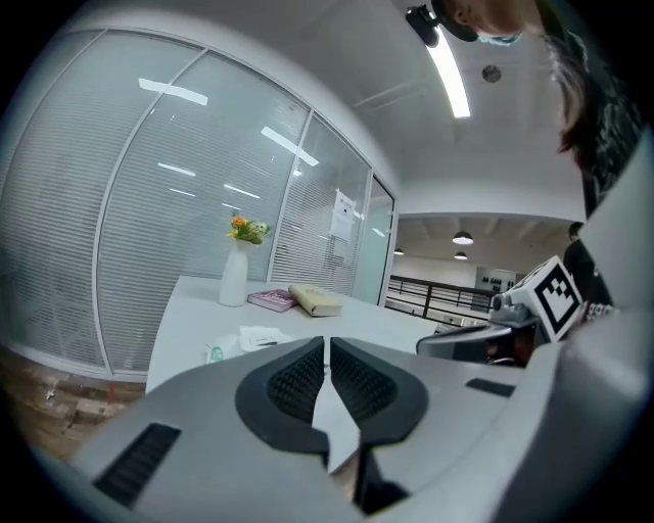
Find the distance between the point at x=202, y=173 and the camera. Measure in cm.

69.5 cm

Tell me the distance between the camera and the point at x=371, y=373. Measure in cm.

6.4 cm

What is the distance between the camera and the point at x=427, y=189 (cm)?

242.9 cm

